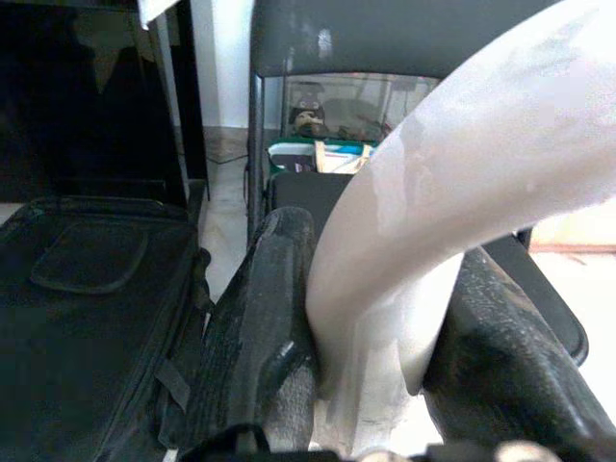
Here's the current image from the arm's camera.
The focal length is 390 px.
Please tell me the depth of the point at [611, 242] as seen from the camera. Give it in centimeters. Return JSON.
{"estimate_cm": 103.3}
If you measured from the camera, how much farther would the point at [200, 232] be than the point at [307, 291], in centimeters? Return JSON.
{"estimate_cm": 102.3}
I need to know if the point at [561, 238] is closer than 230 cm to the camera. Return JSON.
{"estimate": true}
Range to the point at [62, 436], in centimeters? Return JSON.
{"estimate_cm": 48.7}
